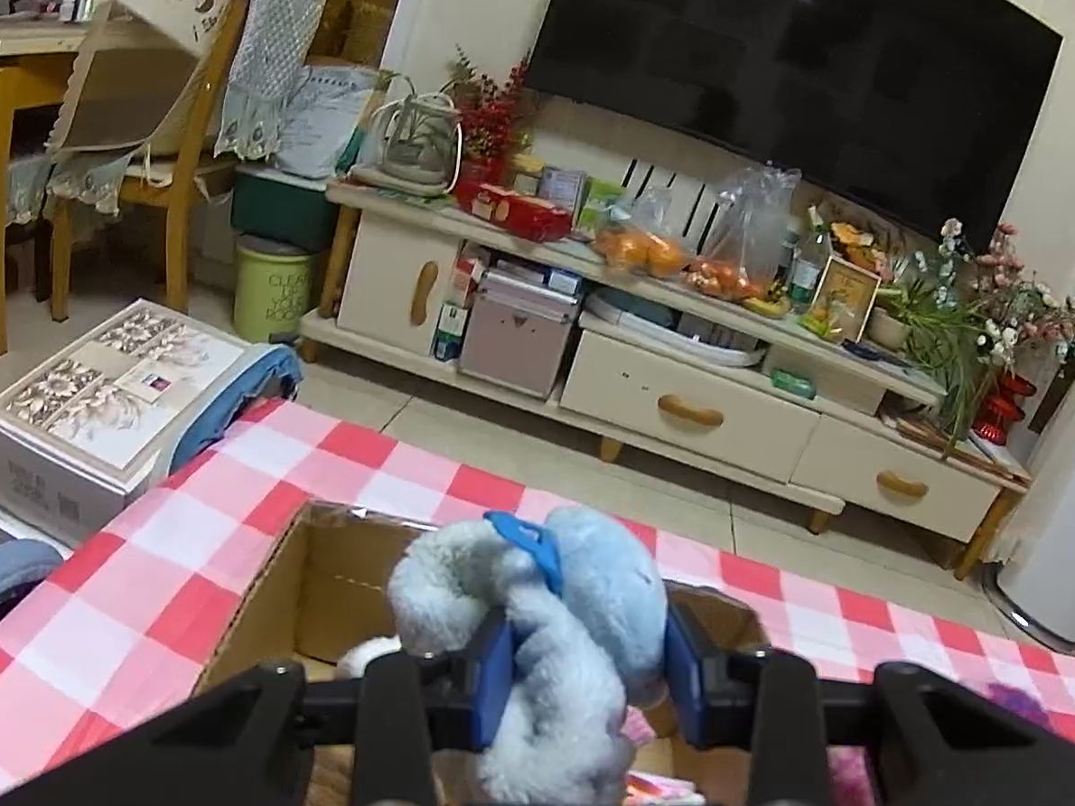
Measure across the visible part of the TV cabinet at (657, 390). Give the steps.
True size ≈ 34.7 cm
Edge pixels: (638, 446), (691, 291)
Size in the image = √((691 - 638)² + (446 - 291)²) = 164 px
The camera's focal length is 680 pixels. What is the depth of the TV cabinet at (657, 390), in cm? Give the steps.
Distance = focal length × true size / size in the image = 680 × 34.7 / 164 = 143.9 cm
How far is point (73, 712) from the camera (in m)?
0.228
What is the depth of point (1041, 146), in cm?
128.7
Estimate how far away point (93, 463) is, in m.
0.379
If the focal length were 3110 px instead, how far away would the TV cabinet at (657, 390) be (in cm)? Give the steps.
Distance = focal length × true size / size in the image = 3110 × 34.7 / 164 = 658.0 cm
